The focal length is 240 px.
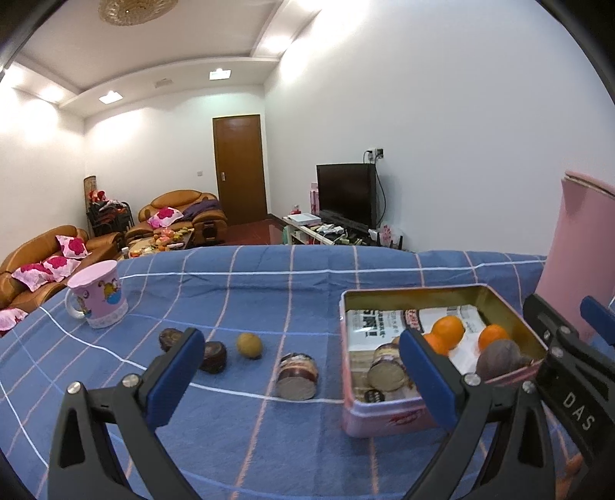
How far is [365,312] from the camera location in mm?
269

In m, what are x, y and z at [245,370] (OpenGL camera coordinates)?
(-0.056, -0.107, -0.214)

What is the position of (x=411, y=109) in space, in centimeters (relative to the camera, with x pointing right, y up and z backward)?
(66.9, 92.7, -108.9)

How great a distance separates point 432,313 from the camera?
26.0cm

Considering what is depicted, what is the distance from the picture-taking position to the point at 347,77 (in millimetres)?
1512

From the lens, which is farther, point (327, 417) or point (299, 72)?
point (299, 72)

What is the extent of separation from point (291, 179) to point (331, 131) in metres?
1.284

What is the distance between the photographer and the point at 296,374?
173 mm

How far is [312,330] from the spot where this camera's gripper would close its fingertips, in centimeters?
14.8

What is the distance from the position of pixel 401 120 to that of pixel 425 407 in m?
1.562

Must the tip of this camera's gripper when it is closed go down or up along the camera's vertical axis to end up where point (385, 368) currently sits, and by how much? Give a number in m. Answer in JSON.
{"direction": "down", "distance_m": 0.052}

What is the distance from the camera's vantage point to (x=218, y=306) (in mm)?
313

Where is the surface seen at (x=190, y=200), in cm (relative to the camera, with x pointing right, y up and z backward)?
(-180.9, 103.4, -348.9)

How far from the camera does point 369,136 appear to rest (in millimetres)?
1529

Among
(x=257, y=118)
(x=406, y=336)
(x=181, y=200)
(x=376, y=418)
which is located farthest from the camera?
(x=257, y=118)

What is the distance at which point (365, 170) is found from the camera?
1444 mm

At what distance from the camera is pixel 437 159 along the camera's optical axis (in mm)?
1045

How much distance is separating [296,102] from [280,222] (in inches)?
84.40

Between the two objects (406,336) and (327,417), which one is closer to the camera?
(406,336)

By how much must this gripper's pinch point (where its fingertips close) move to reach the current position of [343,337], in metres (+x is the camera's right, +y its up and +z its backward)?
(0.036, -0.028, -0.059)

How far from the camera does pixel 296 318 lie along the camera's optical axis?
28.8cm

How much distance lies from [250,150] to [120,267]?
4.171 m

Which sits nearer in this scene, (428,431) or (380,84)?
(428,431)

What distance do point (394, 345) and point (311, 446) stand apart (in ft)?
0.365

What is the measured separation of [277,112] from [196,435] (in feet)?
13.083

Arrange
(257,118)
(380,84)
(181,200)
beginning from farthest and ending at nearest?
1. (257,118)
2. (181,200)
3. (380,84)

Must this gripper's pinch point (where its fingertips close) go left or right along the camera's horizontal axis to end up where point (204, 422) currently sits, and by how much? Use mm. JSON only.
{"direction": "left", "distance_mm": 80}
